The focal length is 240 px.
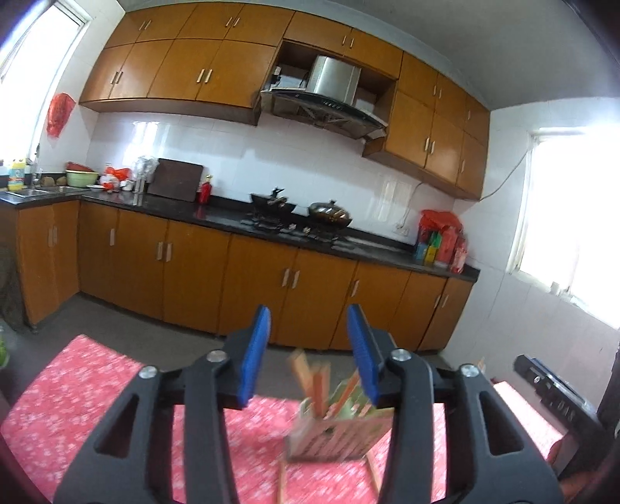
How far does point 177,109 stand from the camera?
1.373 metres

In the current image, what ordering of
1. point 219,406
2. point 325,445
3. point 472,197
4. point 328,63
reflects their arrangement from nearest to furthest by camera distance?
point 219,406
point 325,445
point 328,63
point 472,197

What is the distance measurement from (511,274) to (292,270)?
166.8 centimetres

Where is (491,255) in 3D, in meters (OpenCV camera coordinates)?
(1.533, 0.021, 1.568)

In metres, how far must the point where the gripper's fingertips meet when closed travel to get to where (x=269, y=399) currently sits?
0.353

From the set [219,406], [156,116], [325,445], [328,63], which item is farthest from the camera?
[156,116]

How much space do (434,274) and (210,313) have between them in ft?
5.131

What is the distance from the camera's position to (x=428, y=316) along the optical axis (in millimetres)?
1666

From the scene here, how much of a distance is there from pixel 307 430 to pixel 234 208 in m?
1.698

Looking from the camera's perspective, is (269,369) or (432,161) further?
(432,161)

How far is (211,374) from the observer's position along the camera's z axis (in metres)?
0.069

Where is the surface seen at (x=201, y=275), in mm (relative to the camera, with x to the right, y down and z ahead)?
(-622, 131, 1277)

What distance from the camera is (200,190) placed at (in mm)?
1652

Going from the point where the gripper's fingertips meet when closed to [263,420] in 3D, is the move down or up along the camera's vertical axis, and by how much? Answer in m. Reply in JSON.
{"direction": "down", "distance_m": 0.250}

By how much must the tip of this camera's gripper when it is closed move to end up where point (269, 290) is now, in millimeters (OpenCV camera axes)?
(-235, 187, 1246)

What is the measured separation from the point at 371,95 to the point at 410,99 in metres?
0.431

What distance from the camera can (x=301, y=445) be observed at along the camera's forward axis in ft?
0.798

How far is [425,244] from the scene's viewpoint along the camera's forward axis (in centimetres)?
197.1

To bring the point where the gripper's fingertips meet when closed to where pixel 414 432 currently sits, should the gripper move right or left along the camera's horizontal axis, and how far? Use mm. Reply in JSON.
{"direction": "right", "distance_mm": 29}

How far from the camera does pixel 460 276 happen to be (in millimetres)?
1640

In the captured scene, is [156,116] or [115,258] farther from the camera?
[156,116]

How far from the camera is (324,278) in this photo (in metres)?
1.422

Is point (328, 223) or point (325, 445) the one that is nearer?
point (325, 445)

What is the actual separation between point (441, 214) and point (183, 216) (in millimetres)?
2100

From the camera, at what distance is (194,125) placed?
5.088 feet

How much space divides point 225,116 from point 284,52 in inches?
27.07

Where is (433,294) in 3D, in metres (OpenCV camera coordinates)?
(0.948, 0.314, 1.618)
